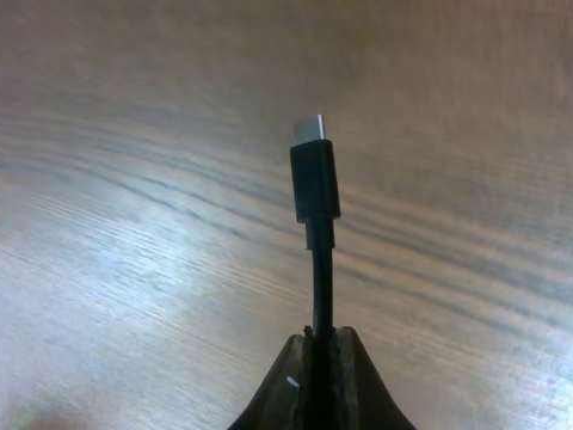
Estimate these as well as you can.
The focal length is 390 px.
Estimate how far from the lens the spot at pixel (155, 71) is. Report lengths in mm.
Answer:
Somewhere near 170 mm.
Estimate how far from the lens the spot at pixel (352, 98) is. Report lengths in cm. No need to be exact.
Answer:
About 14 cm.
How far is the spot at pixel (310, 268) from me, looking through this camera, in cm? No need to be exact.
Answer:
17 cm or so.
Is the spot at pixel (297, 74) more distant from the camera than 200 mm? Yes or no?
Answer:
No
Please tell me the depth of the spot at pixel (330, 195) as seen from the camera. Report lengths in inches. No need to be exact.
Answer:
4 in, roughly.
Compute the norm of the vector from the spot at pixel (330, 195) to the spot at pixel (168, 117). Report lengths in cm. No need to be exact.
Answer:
Best guess: 11 cm.
